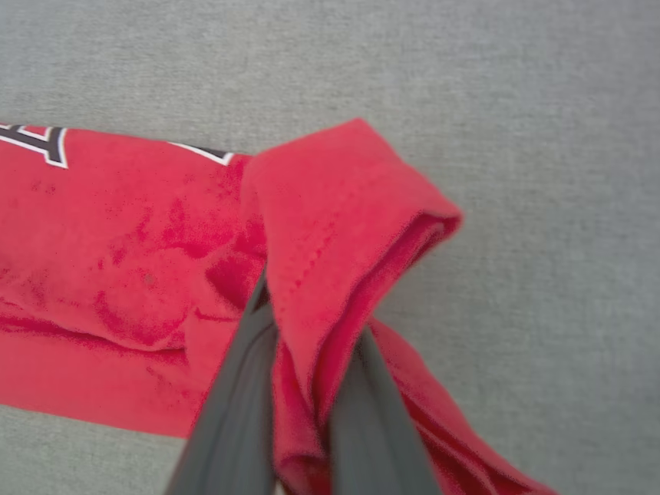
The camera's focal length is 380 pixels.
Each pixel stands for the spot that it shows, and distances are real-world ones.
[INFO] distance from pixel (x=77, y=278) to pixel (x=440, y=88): 19.7cm
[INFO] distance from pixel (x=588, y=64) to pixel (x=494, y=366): 13.7cm
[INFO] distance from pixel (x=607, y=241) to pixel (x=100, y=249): 22.6cm
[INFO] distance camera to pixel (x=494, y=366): 15.6cm
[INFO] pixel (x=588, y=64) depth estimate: 16.8cm
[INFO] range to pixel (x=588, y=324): 15.4cm
